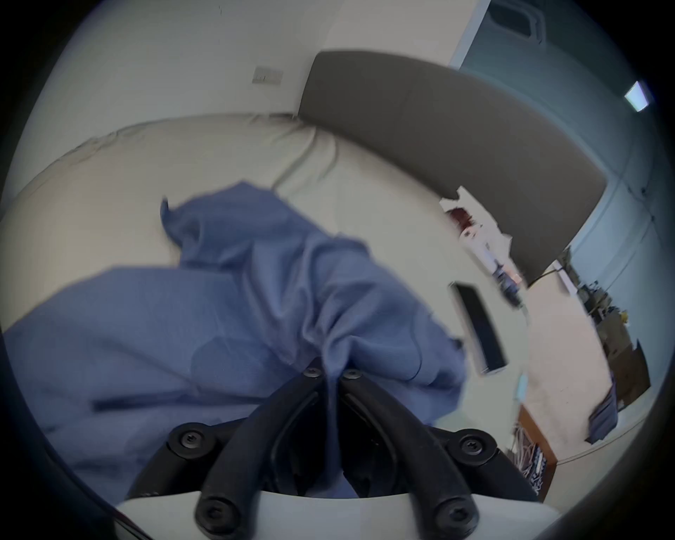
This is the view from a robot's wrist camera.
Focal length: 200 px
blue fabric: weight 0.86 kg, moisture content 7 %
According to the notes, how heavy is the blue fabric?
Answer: The notes give the blue fabric's weight as 0.86 kg.
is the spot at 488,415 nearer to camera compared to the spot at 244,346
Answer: nope
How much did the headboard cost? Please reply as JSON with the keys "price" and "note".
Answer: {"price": null, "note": "The price can't be told from the photo."}
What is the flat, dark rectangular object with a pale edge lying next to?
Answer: It is lying on the bed next to the crumpled blue fabric, to its right.
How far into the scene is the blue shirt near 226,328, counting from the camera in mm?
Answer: 133mm
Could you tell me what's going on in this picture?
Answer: A black two-fingered gripper is holding a piece of crumpled blue fabric over a bed with a pale sheet and a grey headboard.
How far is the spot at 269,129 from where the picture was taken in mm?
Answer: 586mm
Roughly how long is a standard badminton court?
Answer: About 13.4 metres
